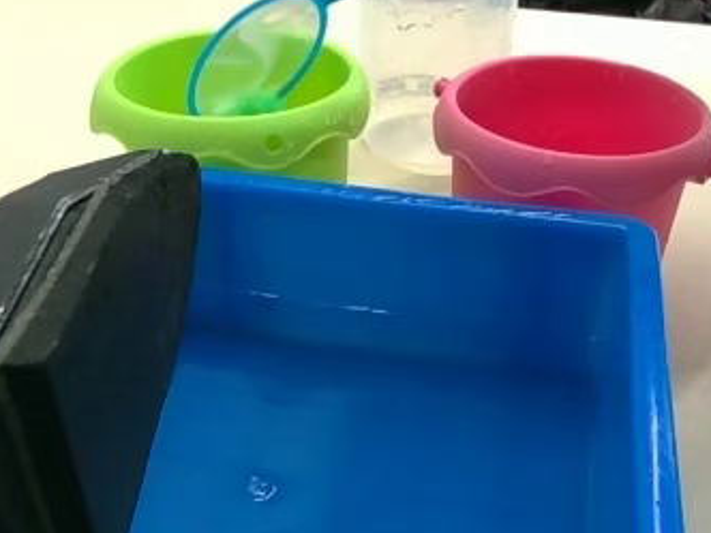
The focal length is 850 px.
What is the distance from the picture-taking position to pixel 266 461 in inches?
10.97

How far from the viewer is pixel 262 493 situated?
26.7cm

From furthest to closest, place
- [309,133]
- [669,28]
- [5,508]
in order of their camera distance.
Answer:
[669,28]
[309,133]
[5,508]

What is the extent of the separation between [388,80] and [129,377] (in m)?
0.386

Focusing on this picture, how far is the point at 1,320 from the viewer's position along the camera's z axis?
6.2cm

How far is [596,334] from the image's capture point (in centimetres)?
28.9

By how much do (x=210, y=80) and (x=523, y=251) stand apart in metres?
0.171

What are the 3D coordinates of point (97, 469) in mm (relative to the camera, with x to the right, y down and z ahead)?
(-20, 16, 69)

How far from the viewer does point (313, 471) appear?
0.895 ft

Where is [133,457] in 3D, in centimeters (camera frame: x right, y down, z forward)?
(-1.9, 1.7, 7.6)

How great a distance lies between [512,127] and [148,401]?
0.313 meters

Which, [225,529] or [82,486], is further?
[225,529]

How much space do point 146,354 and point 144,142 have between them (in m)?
0.257

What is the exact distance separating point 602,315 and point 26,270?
0.793 ft

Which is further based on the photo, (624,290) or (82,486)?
(624,290)

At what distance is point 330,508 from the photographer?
0.260 m

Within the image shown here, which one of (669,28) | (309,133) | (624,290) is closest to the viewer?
(624,290)

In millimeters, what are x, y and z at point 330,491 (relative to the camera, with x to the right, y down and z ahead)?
(-7, 70, 266)

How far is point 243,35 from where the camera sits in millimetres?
372

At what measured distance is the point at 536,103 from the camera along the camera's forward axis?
364 mm

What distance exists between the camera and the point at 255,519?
0.259 meters

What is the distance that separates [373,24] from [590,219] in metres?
0.196

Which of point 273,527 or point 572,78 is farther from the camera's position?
point 572,78
